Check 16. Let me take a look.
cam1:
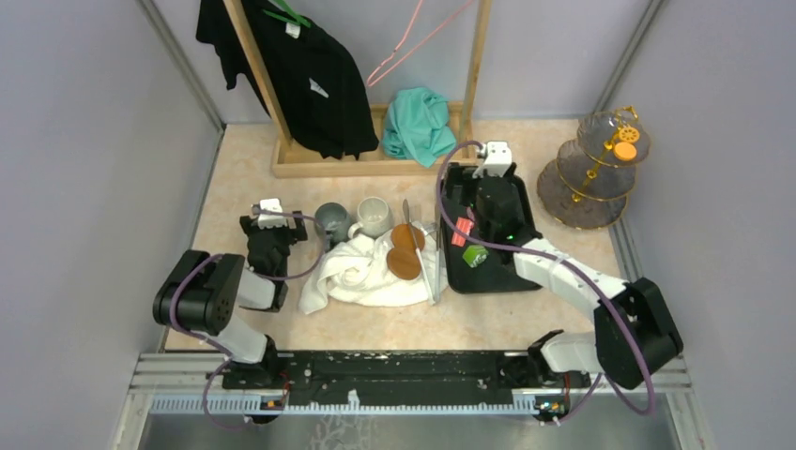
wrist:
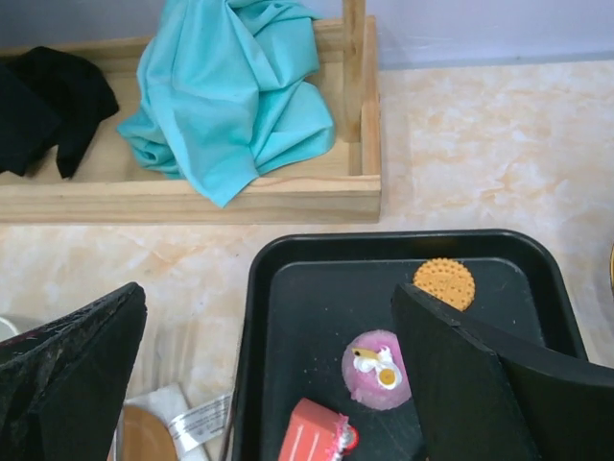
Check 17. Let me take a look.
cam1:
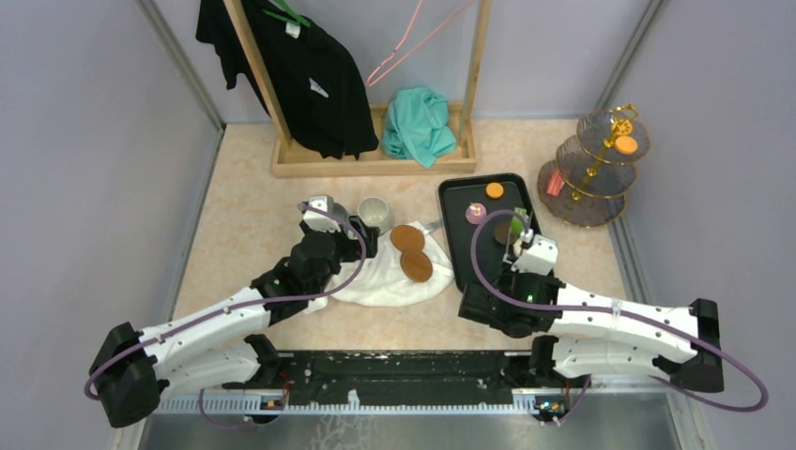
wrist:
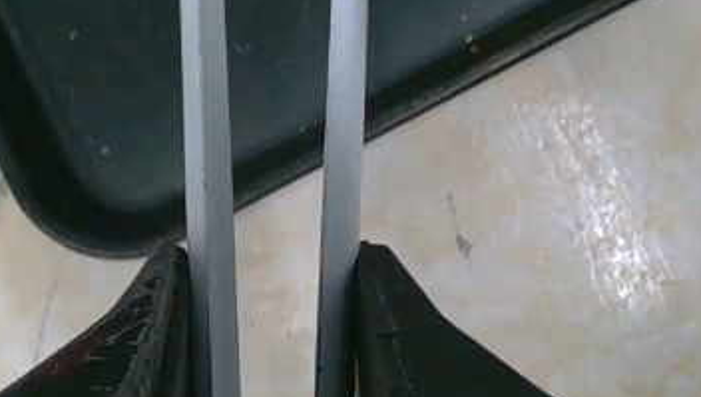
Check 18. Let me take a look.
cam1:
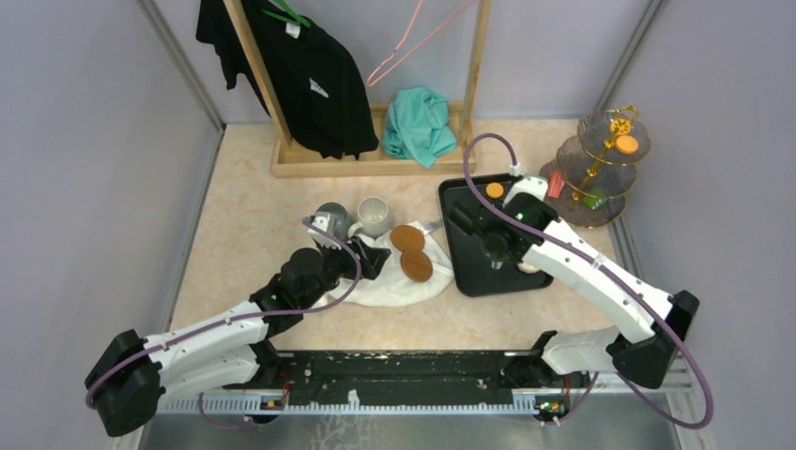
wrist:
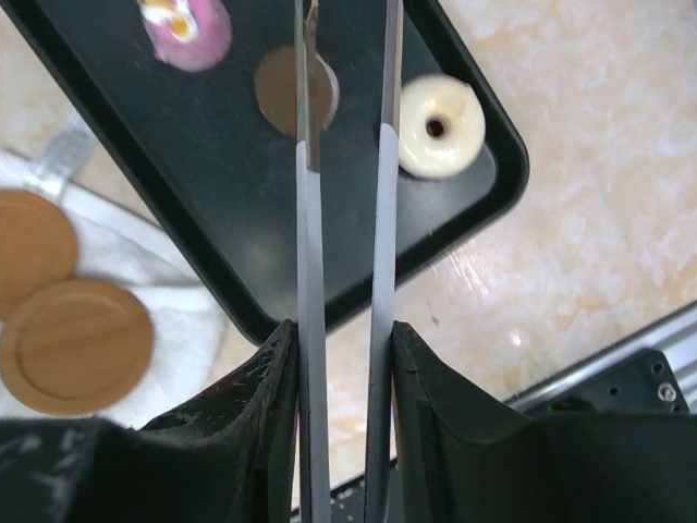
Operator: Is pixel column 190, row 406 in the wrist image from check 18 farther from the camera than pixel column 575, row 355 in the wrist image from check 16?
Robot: No.
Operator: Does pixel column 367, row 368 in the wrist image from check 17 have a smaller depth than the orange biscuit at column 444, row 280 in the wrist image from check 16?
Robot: Yes.
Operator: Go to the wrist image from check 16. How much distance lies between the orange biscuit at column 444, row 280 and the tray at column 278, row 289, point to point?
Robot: Around 0.137m.
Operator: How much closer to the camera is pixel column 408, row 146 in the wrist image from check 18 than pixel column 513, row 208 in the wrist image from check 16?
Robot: 0.059m.
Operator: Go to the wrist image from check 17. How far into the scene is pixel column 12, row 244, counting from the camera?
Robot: Around 0.297m.
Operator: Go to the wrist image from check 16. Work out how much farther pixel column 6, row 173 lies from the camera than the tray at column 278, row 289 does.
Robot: Around 0.096m.
